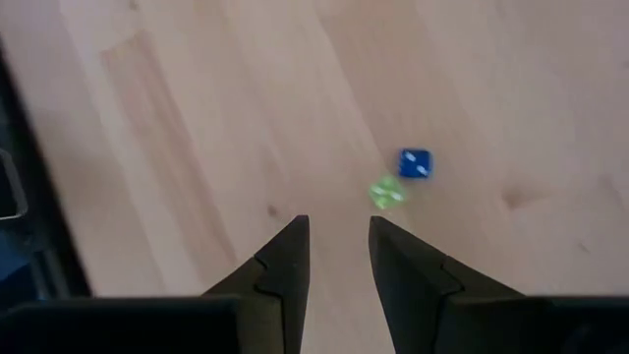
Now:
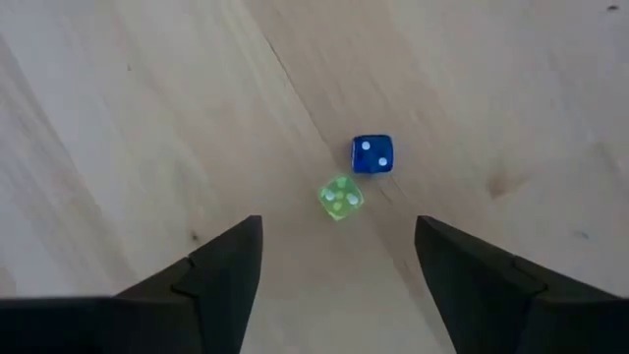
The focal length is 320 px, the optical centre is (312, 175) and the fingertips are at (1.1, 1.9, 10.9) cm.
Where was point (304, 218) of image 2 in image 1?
[355, 206]
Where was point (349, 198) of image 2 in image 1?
[393, 194]
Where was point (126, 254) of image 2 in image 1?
[223, 221]
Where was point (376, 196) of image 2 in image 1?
[416, 195]
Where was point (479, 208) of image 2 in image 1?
[497, 215]
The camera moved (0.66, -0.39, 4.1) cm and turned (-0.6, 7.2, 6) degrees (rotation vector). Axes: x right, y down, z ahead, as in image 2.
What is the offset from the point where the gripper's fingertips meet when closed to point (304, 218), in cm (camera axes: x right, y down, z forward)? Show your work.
Same point in image 1: (355, 206)
Lens distortion: small
Corrected for the turn = (355, 206) rotated by (0.6, -7.2, -6) degrees = (317, 200)
Disparity in y = 200 - 218 = -18 px
Pixels from centre = 200 - 175 = 25 px
Depth = (focal length * move down - pixels from centre * move ahead) / disparity = (320 * (-0.39) - 25 * 4.1) / (-18) = (-124.8 - 102.5) / (-18) = -227.3 / (-18) = 12.6 cm
Right of the camera = (x - centre x) * depth / focal length = (304 - 312) * 12.6 / 320 = -0.3 cm
Down from the camera = (y - centre y) * depth / focal length = (218 - 175) * 12.6 / 320 = 1.7 cm
Offset = (right, down, depth) - fingertips = (-0.3, 1.7, 12.6) - (1.1, 1.9, 10.9) = (-1.4, -0.2, 1.7) cm
Between the fingers? no
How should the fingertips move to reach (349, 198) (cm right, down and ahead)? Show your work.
Same point in image 1: (393, 194)
Lens distortion: small
Corrected for the turn = (393, 194) rotated by (0.6, -7.2, -6) degrees = (353, 184)
Disparity in y = 184 - 198 = -14 px
Pixels from centre = 184 - 175 = 9 px
Depth = (focal length * move down - pixels from centre * move ahead) / disparity = (320 * (-0.39) - 9 * 4.1) / (-14) = (-124.8 - 36.9) / (-14) = -161.7 / (-14) = 11.5 cm
Right of the camera = (x - centre x) * depth / focal length = (349 - 312) * 11.5 / 320 = 1.3 cm
Down from the camera = (y - centre y) * depth / focal length = (198 - 175) * 11.5 / 320 = 0.8 cm
Offset = (right, down, depth) - fingertips = (1.3, 0.8, 11.5) - (1.1, 1.9, 10.9) = (0.2, -1.1, 0.6) cm
Between the fingers? maybe
